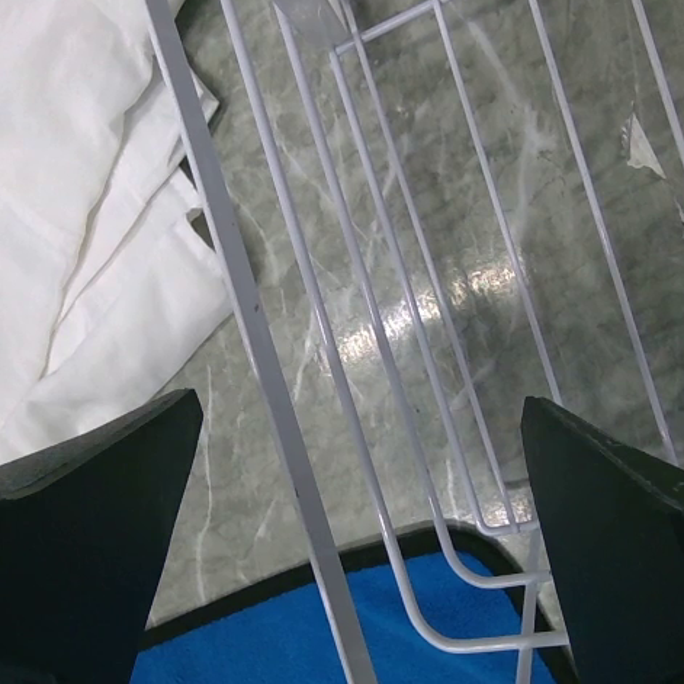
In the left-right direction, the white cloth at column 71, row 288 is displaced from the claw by 15 centimeters to the left.
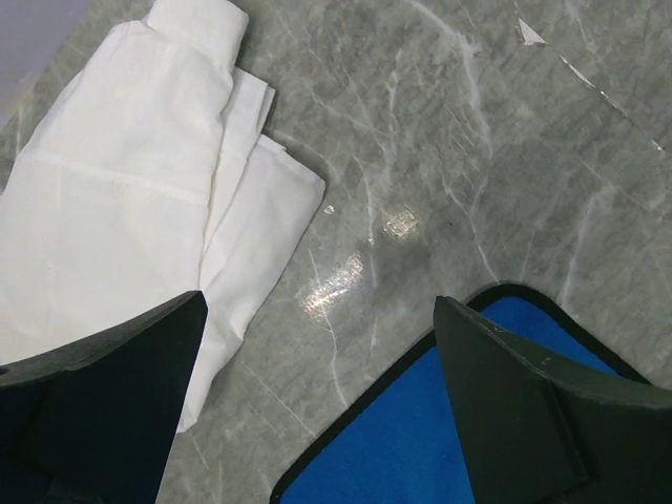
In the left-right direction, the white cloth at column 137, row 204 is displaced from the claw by 15 centimeters to the left.
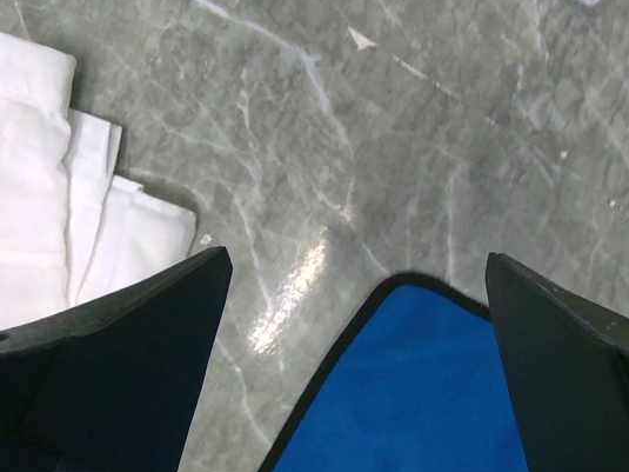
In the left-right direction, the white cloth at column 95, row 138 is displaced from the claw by 19 centimeters to the left.
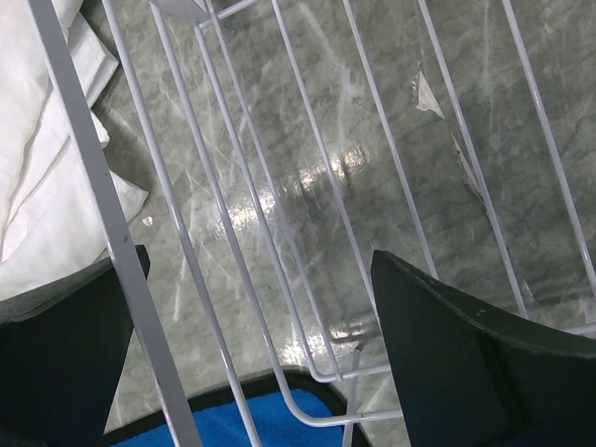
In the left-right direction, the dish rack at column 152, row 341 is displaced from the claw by 3 centimeters to the left.
